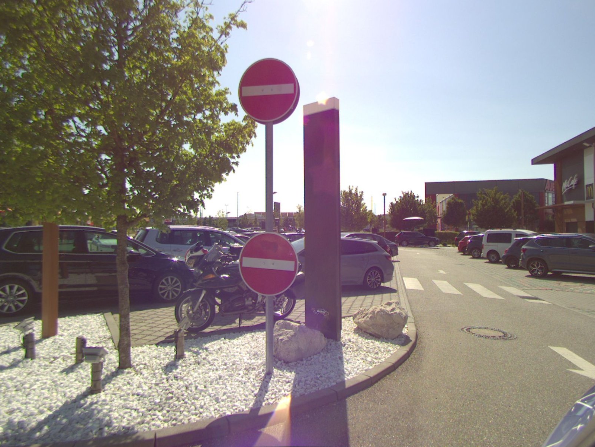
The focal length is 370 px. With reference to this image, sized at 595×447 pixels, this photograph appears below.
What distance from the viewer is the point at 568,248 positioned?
13.6 meters

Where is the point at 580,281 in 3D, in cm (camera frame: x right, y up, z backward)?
(958, -190, -1270)

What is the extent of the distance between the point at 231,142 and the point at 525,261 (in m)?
15.0

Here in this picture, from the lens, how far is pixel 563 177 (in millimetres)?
38227

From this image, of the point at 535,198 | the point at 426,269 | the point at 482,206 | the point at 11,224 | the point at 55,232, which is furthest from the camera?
the point at 535,198

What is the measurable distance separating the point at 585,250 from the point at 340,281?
9571 mm

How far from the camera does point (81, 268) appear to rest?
22.5 feet

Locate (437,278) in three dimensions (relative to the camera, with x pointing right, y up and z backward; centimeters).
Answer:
(502, -189, -1341)

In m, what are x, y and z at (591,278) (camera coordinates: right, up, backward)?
(10.48, -1.88, -13.35)

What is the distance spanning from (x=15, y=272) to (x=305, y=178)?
5359 mm

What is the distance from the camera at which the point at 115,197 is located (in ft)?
11.1

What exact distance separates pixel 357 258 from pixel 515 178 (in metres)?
81.9

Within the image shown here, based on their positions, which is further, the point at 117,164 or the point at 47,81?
the point at 117,164

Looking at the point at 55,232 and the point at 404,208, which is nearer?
the point at 55,232

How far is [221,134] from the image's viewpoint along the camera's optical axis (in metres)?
3.87

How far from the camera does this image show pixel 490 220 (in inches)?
1738

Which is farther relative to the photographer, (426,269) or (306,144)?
(426,269)

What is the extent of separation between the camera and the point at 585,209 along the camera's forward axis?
34.2 metres

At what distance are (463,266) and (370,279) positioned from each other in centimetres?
969

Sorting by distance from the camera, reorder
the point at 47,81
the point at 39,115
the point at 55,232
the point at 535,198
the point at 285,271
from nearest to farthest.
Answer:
the point at 47,81 → the point at 39,115 → the point at 55,232 → the point at 285,271 → the point at 535,198

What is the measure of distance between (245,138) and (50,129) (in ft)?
6.01

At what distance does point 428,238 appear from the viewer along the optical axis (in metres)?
39.8

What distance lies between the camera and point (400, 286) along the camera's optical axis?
1106 cm
